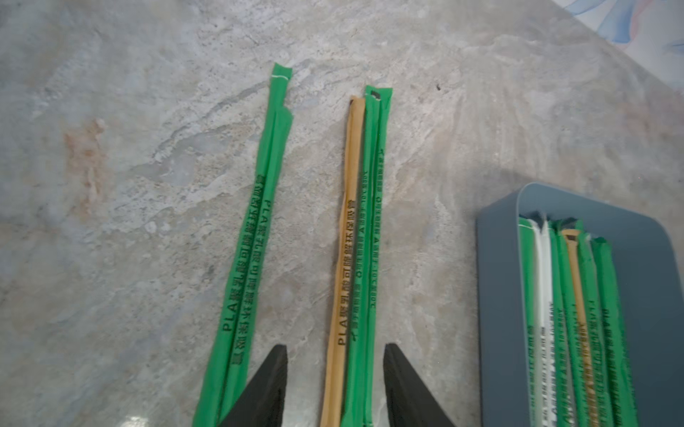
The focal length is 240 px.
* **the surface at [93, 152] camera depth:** 137 mm.
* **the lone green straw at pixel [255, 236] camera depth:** 147 mm.
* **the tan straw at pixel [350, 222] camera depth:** 167 mm.
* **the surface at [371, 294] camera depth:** 160 mm.
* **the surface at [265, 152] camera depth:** 160 mm.
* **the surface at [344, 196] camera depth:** 172 mm.
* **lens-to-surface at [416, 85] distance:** 220 mm.
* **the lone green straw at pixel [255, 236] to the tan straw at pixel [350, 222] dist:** 63 mm.
